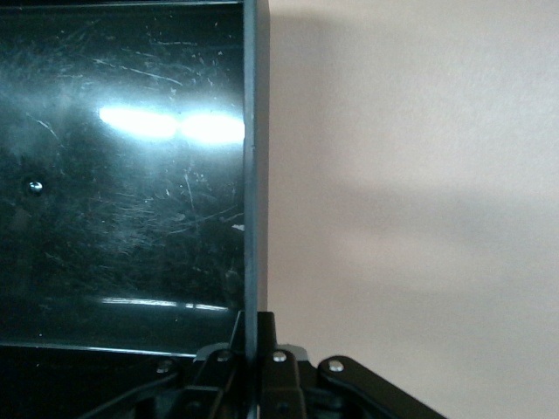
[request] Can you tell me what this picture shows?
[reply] A scratched, glossy black tray-like object with a raised edge fills the left side, next to a plain pale surface, with black gripper parts at the bottom.
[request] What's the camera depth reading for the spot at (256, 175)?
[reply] 0.116 m from the camera.
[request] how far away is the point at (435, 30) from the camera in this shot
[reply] I'd say 0.205 m.
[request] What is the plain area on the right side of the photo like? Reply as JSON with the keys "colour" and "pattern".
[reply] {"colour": "pale beige-white", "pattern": "plain with soft shadows"}
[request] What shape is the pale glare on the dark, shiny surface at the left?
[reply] It is a long, narrow horizontal streak, nearly split into two parts.
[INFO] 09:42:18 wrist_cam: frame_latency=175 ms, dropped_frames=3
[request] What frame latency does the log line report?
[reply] 175 ms
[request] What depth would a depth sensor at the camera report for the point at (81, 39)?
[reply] Approximately 0.194 m.
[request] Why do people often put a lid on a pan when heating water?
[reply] A lid traps heat and steam, so the water boils faster.
